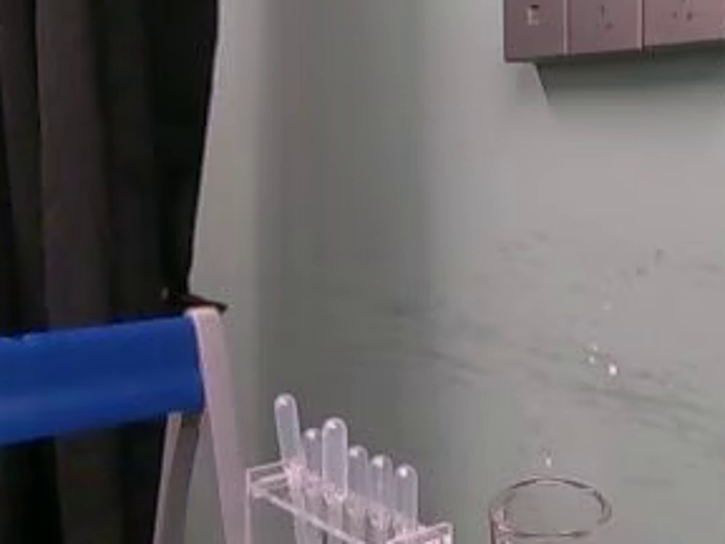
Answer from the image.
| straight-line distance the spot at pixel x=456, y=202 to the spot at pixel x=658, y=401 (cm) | 33.9 |
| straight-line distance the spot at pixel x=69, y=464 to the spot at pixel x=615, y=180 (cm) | 63.5 |
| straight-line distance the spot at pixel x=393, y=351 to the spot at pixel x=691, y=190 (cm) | 49.4 |
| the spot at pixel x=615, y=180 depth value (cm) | 90.2 |
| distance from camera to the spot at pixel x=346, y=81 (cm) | 127.5 |
